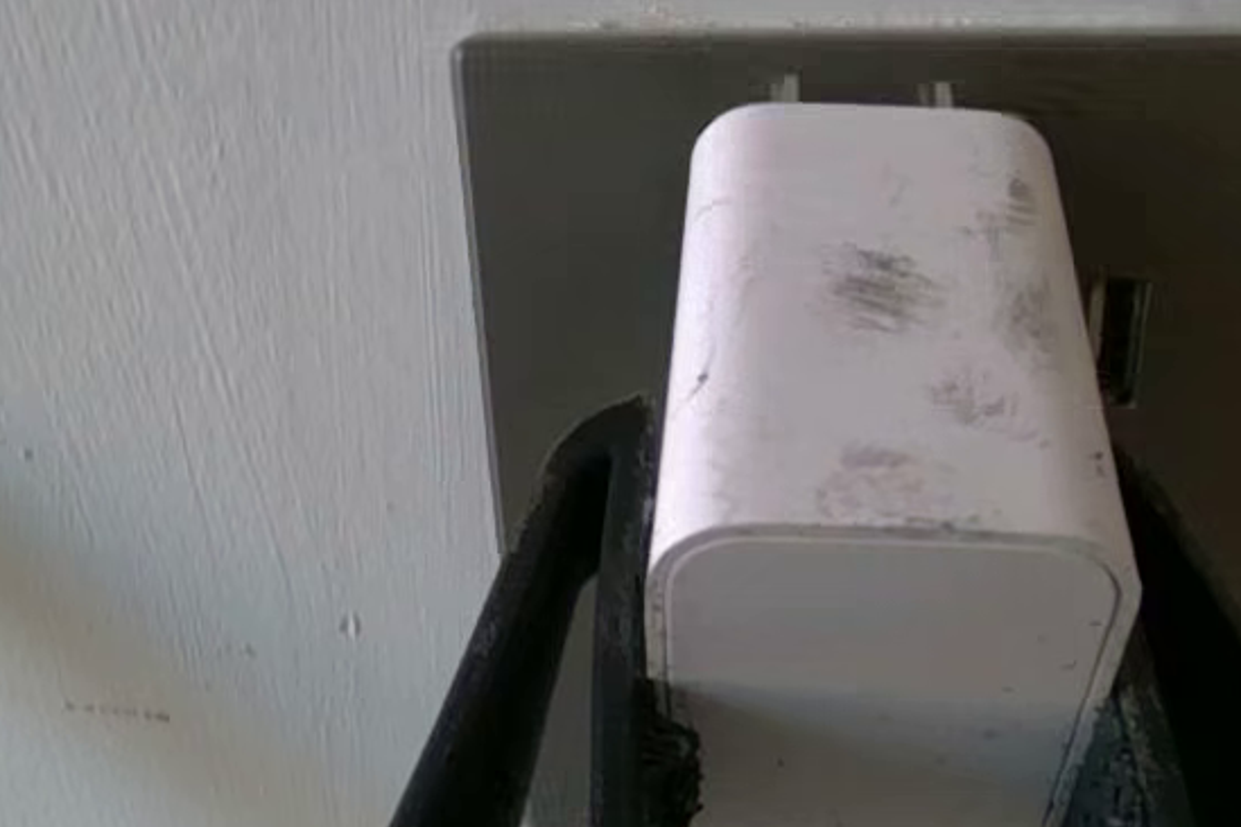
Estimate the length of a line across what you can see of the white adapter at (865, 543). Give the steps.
Actual span ≈ 2.8 cm
Edges: (654, 532), (1131, 557)
Span in pixels = sqrt((1131 - 654)^2 + (557 - 532)^2) = 478 px
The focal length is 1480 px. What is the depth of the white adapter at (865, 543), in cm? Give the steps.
Depth = focal length * actual span / span in pixels = 1480 * 2.8 / 478 = 8.7 cm
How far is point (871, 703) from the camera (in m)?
0.10
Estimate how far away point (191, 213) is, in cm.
14.2
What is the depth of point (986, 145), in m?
0.11
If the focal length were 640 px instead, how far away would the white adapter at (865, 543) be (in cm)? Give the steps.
Depth = focal length * actual span / span in pixels = 640 * 2.8 / 478 = 3.7 cm
